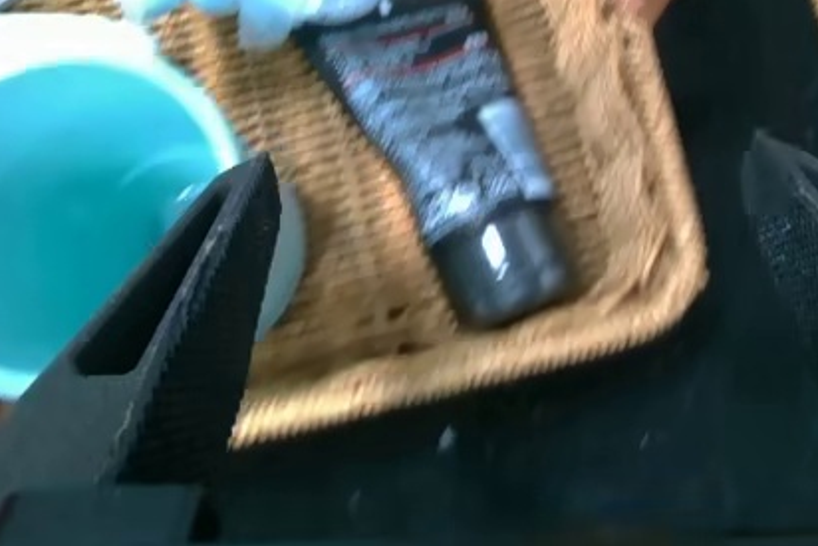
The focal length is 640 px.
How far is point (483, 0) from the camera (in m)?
0.255
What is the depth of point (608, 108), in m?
0.220
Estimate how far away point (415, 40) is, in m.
0.232
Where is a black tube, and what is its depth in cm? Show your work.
Location: (439, 141)
Opposite edges: (388, 12), (506, 319)
Size in the image = √((506 − 388)² + (319 − 12)²) = 329 px
True size ≈ 11.8 cm
Depth = focal length × true size ÷ size in the image = 640 × 11.8 ÷ 329 = 23.0 cm
